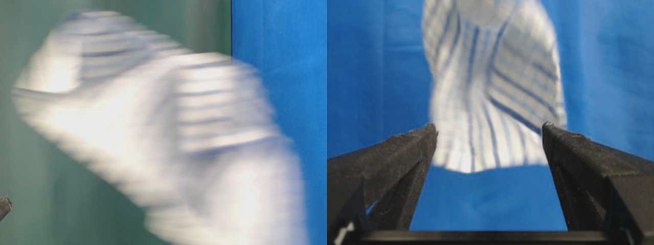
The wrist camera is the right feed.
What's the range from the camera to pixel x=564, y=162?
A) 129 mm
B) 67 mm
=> A) 129 mm
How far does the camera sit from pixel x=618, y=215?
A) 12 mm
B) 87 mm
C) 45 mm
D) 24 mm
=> B) 87 mm
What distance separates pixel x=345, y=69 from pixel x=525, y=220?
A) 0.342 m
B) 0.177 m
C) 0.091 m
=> A) 0.342 m
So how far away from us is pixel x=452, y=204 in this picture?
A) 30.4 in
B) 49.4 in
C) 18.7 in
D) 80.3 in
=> C) 18.7 in
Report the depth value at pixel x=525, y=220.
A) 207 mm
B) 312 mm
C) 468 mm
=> C) 468 mm
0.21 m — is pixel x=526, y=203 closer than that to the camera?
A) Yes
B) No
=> B) No
